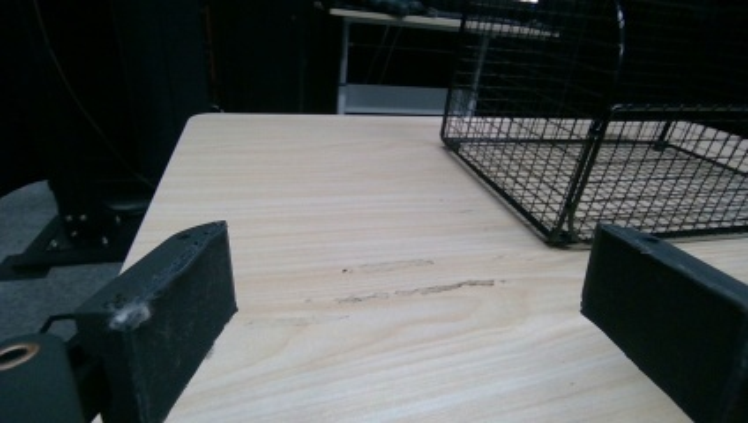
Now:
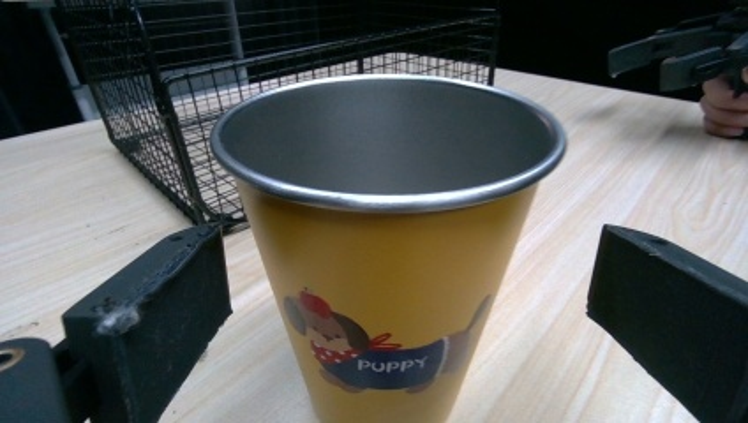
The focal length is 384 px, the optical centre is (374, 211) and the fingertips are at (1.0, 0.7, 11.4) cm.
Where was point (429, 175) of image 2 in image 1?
out of view
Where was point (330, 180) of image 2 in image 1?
out of view
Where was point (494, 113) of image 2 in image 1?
out of view
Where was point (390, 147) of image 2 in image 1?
out of view
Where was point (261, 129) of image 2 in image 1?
out of view
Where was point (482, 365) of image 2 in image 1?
out of view
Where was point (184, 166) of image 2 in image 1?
[578, 180]
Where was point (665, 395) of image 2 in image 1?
out of view
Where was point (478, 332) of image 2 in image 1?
out of view
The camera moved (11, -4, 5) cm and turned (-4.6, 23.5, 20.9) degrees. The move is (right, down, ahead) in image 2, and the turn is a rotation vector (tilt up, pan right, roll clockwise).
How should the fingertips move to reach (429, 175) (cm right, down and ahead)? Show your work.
In image 1: out of view, so can't triangulate
Estimated depth ≈ 13.9 cm
Right of the camera = (x - centre x) · depth / focal length = (429 - 374) · 13.9 / 384 = 2.0 cm
Down from the camera = (y - centre y) · depth / focal length = (175 - 211) · 13.9 / 384 = -1.3 cm
Offset = (right, down, depth) - fingertips = (2.0, -1.3, 13.9) - (1.0, 0.7, 11.4) = (1.0, -2.0, 2.5) cm
If I closed now, would that point be between the fingertips? no
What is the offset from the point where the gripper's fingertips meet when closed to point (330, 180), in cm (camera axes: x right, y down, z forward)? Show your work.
In image 1: out of view, so can't triangulate
Estimated depth ≈ 13.7 cm
Right of the camera = (x - centre x) · depth / focal length = (330 - 374) · 13.7 / 384 = -1.6 cm
Down from the camera = (y - centre y) · depth / focal length = (180 - 211) · 13.7 / 384 = -1.1 cm
Offset = (right, down, depth) - fingertips = (-1.6, -1.1, 13.7) - (1.0, 0.7, 11.4) = (-2.6, -1.8, 2.3) cm
If I closed now, would that point be between the fingertips? no
